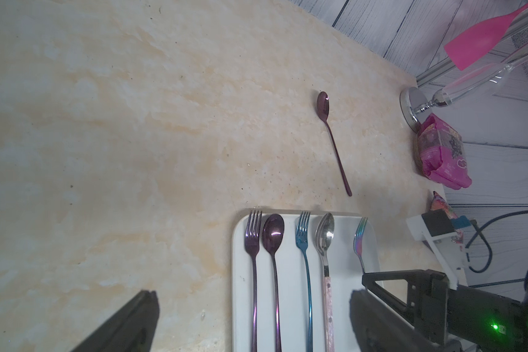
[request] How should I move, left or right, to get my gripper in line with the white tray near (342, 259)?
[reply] right
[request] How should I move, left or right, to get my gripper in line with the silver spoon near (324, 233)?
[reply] right
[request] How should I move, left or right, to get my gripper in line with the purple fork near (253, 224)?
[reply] right
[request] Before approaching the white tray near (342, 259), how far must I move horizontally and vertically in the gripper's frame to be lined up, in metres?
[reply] right: 0.173 metres, then down: 0.198 metres
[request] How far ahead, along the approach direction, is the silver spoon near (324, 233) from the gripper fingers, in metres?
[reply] ~0.194 metres
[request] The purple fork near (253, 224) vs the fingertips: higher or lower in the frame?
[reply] higher
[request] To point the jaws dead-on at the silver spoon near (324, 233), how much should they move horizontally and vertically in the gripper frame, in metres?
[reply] right: 0.133 metres, then down: 0.144 metres
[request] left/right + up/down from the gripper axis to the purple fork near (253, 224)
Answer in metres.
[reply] right: 0.015 metres, then down: 0.100 metres
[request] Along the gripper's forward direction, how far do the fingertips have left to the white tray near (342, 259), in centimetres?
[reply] ~19.2 centimetres
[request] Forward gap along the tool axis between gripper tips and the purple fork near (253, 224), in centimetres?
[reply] ~16.2 centimetres
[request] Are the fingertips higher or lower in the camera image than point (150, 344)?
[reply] higher
